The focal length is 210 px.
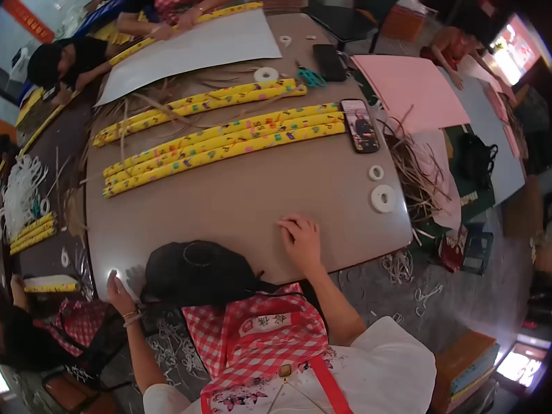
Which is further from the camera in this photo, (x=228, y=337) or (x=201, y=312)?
(x=201, y=312)

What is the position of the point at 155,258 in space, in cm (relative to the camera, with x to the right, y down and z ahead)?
(-28.2, 12.4, 43.1)

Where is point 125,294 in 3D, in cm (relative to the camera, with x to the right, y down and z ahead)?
(-35.5, 21.2, 38.2)

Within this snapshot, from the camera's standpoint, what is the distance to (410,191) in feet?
2.381

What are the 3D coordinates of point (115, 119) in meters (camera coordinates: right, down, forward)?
(-0.526, -0.296, 0.510)

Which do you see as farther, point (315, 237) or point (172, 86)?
point (172, 86)

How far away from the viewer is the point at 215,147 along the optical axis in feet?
1.596

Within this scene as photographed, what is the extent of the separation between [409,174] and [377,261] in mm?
652

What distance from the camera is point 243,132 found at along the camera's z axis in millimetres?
494

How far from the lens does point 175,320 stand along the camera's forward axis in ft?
3.755

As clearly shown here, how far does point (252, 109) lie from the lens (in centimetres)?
51.1

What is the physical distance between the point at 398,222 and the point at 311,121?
0.339 meters

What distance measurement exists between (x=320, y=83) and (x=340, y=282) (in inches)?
42.84

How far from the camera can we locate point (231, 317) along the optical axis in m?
0.531

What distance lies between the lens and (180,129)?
523mm

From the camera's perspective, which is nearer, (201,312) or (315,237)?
(315,237)

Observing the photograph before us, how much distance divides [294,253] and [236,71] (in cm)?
55.3

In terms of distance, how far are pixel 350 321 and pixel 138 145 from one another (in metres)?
0.729

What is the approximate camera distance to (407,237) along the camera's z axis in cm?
48.3

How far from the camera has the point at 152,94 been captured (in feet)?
1.631

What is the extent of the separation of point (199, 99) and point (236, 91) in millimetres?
106
